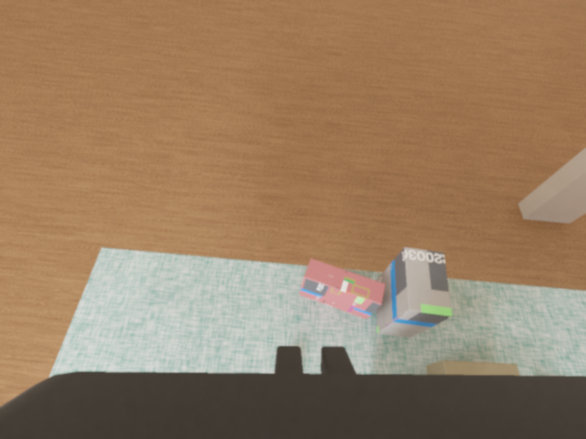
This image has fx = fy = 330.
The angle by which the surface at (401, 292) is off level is 90 deg.
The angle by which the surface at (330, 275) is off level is 0 deg.
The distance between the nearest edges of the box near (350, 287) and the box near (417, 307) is 8 mm.
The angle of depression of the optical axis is 59 deg.
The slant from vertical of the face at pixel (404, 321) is 0 deg.
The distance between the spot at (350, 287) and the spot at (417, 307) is 79 mm.
